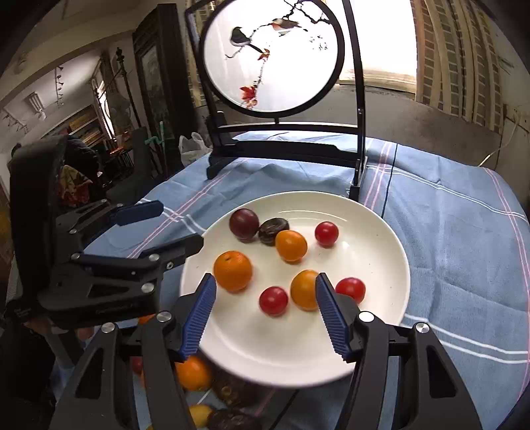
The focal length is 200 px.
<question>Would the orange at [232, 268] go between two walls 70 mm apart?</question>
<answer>yep</answer>
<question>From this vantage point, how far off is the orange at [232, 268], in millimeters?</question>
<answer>210 mm</answer>
